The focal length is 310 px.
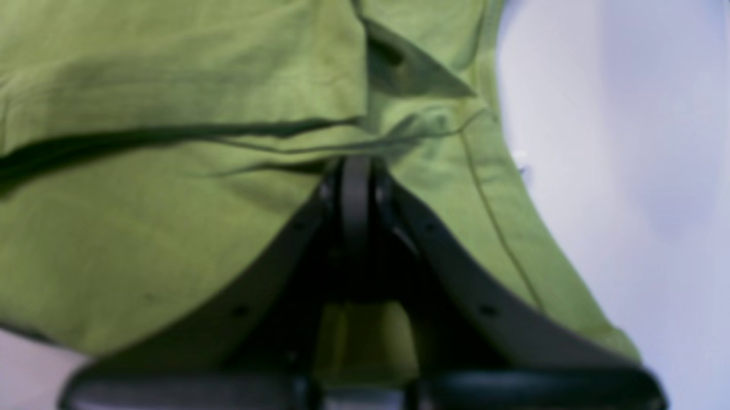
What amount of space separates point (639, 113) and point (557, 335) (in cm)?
15.1

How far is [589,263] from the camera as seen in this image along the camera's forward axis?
0.122 meters

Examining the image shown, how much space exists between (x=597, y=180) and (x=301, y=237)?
12.9 centimetres

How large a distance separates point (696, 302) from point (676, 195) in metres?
0.046

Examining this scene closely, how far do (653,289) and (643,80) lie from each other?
104 mm

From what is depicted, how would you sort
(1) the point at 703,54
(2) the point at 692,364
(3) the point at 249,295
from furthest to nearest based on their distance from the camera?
(1) the point at 703,54
(2) the point at 692,364
(3) the point at 249,295

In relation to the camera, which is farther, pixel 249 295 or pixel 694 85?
pixel 694 85

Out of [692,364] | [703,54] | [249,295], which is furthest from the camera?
[703,54]

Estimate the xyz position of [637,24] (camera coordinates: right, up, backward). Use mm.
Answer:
(147, 98, -166)

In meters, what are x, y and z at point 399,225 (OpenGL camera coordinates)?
(0.010, -0.006, -0.089)

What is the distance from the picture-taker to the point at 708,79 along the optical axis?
163 mm

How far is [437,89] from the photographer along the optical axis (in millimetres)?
134

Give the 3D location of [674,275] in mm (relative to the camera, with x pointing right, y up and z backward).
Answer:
(127, -29, -127)

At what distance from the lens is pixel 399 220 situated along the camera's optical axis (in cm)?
9.0

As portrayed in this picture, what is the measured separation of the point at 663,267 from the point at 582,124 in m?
0.068

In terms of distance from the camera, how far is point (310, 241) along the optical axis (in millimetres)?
81

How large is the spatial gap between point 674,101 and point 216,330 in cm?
21.9

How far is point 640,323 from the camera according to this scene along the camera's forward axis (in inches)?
4.70

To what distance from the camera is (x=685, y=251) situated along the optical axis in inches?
5.14

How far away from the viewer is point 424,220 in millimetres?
86

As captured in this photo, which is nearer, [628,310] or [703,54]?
[628,310]

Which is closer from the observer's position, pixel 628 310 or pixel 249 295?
pixel 249 295

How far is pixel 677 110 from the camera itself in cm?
15.2
